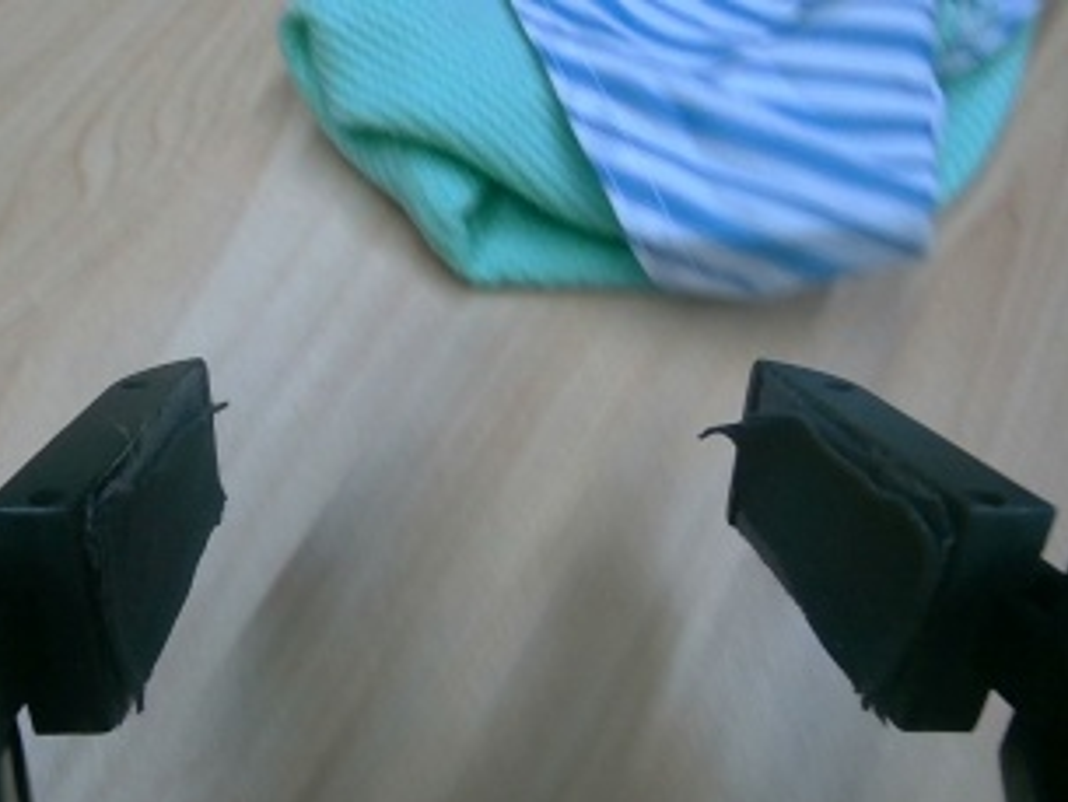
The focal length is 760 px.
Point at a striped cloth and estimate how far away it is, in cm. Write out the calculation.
Location: (754, 106)
Edge pixels: (586, 148), (936, 148)
Apparent size = 936 - 586 = 350 px
Physical size ≈ 5.3 cm
Depth = focal length · physical size / apparent size = 760 · 5.3 / 350 = 11.5 cm
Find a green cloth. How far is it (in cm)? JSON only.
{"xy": [421, 78], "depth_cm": 13.2}
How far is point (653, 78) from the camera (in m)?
0.13
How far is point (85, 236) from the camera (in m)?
0.15
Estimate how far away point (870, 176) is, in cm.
11.5
